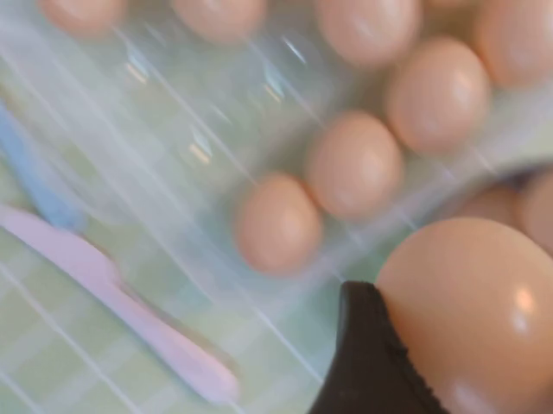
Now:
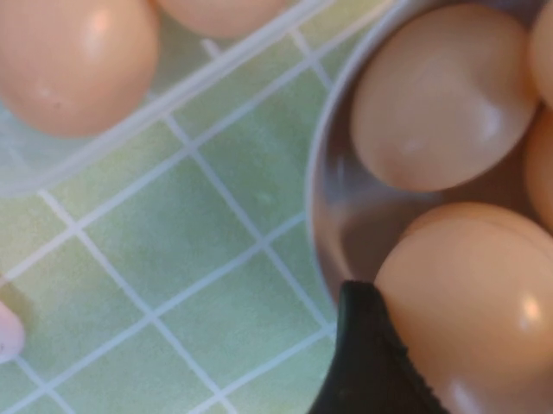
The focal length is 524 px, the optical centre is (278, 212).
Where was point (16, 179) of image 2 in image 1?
[239, 290]
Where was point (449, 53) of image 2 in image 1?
[482, 209]
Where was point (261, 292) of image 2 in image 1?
hidden
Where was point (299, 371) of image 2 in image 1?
hidden
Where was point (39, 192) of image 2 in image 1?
[251, 297]
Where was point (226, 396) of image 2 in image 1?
out of view
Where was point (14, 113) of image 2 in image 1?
[255, 262]
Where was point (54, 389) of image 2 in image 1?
out of view
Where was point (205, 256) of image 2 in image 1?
hidden
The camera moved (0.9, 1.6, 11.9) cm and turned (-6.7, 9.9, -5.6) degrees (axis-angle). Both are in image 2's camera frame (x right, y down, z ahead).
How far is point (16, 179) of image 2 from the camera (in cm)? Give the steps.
In image 1: (239, 290)
Lens distortion: small
Without the rotation = (239, 290) rotated by (6.7, -9.9, 5.6) degrees = (142, 221)
Parallax in x = 142 - 16 = 126 px
Pixels from centre = 142 - 278 = -136 px
Depth = (focal length · move right - pixels from centre · move ahead) / parallax = (524 · 0.9 - (-136) · 11.9) / 126 = (471.6 - (-1618.4)) / 126 = 2090 / 126 = 16.6 cm
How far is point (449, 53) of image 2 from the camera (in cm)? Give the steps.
In image 1: (482, 209)
Lens distortion: small
Without the rotation = (482, 209) rotated by (6.7, -9.9, 5.6) degrees = (387, 164)
Parallax in y = 164 - 53 = 111 px
Pixels from centre = 164 - 212 = -48 px
Depth = (focal length · move down - pixels from centre · move ahead) / parallax = (524 · 1.6 - (-48) · 11.9) / 111 = (838.4 - (-571.2)) / 111 = 1409.6 / 111 = 12.7 cm
